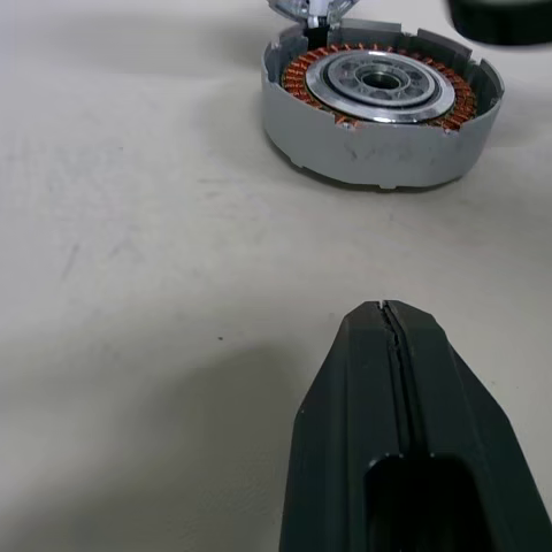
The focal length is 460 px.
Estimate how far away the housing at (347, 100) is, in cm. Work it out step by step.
Actual span ≈ 8.6 cm
Opposite edges: (263, 90), (494, 119)
Span in the image = √((494 - 263)² + (119 - 90)²) = 233 px
Distance from the camera = focal length · actual span / span in the image = 460 · 8.6 / 233 = 17.0 cm
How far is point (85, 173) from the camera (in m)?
0.165
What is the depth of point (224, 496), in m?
0.099
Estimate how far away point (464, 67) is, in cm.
20.0
